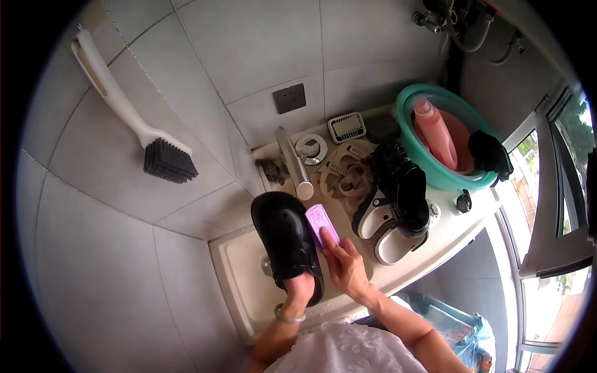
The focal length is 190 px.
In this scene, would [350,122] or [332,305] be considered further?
[350,122]

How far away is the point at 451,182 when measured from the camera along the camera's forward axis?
43.8 cm

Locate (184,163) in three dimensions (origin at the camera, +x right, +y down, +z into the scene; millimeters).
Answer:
(-151, -40, 195)

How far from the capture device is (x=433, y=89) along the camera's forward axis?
52.3cm

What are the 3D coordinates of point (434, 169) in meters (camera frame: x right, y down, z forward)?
(0.350, -0.075, 0.446)

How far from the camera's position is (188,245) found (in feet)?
1.471

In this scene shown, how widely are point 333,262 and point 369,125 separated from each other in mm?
538

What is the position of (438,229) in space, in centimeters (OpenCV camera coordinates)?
(42.1, 10.6, 51.5)

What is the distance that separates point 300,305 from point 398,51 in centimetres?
72.6

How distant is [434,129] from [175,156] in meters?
0.566

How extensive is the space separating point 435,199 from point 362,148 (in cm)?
30.3

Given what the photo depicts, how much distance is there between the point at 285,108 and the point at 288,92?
0.056 m

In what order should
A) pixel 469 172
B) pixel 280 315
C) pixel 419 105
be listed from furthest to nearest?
pixel 469 172 > pixel 419 105 > pixel 280 315

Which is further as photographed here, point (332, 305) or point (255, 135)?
point (255, 135)

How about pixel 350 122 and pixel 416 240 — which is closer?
pixel 416 240

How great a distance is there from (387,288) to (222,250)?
0.515m

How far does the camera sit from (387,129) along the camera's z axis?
672 mm

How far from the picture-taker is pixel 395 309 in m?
0.317

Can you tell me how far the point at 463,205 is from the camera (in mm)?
507

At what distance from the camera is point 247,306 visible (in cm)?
50.2

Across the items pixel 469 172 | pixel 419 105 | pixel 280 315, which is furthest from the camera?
pixel 469 172

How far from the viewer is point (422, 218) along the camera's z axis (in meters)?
0.376

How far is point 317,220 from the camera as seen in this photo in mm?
374
